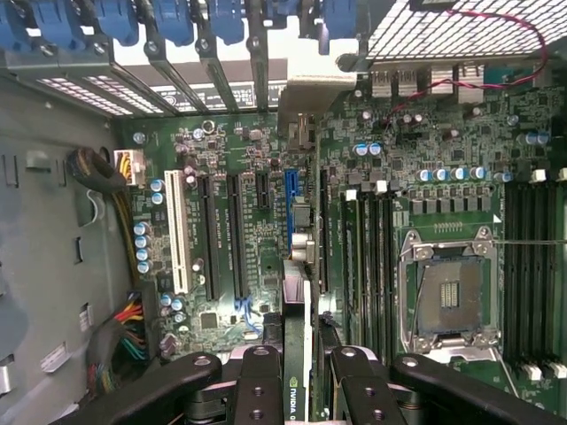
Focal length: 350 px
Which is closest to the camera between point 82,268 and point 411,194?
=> point 82,268
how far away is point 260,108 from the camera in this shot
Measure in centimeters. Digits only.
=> 23.9
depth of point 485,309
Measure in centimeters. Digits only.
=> 26.6
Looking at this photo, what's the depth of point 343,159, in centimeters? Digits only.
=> 25.1
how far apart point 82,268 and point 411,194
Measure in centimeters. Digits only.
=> 22.1
